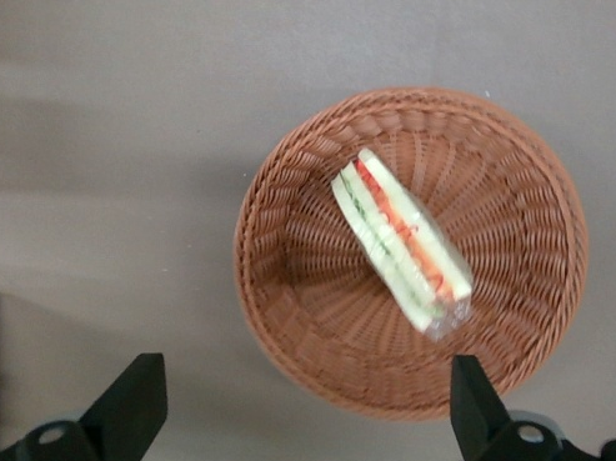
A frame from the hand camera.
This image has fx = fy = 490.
Left/right offset of the basket at pixel 309,314 with respect to the end effector?
0.023 metres to the left
In this image, how far are the gripper's fingertips from the sandwich at pixel 397,244?
0.196 metres
fingertips to the basket at pixel 309,314, forward component along the tool axis only?
0.283 metres
